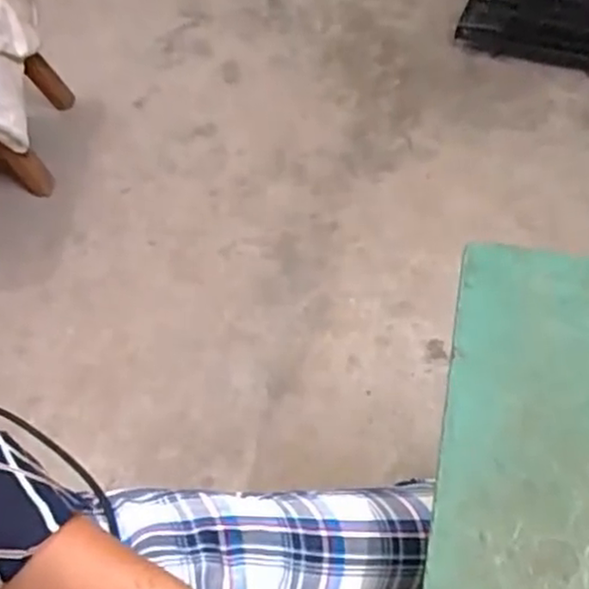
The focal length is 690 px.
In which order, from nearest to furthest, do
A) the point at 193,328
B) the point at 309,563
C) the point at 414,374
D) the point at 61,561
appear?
the point at 61,561
the point at 309,563
the point at 414,374
the point at 193,328

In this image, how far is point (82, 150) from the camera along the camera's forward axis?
1.570 meters

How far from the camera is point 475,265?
53.1 centimetres

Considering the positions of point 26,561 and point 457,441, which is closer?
point 26,561

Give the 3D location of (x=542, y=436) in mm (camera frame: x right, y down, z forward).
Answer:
(168, 95, 462)

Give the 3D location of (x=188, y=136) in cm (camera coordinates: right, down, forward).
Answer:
(-23.0, -35.0, 152.0)

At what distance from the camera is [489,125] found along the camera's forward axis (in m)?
1.454

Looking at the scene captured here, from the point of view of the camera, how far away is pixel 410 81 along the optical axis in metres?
1.532

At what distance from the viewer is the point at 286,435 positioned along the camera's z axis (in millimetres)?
1108

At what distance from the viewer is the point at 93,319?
1363mm

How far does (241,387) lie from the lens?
121.4 centimetres

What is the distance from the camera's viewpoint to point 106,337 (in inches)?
52.94

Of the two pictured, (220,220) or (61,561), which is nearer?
(61,561)

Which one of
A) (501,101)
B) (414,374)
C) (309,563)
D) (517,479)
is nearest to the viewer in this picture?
(517,479)

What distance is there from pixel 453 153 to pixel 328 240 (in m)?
0.342

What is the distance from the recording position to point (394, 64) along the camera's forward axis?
5.138 feet

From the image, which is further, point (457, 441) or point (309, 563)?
point (309, 563)

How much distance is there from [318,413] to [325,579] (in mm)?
644

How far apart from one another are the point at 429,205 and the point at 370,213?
0.393 feet

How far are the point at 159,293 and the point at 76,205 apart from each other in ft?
0.994

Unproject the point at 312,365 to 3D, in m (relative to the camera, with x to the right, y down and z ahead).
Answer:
(0.033, 0.119, 1.186)

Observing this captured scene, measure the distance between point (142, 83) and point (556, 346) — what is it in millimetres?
1352

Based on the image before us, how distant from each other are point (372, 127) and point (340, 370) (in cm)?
58.6
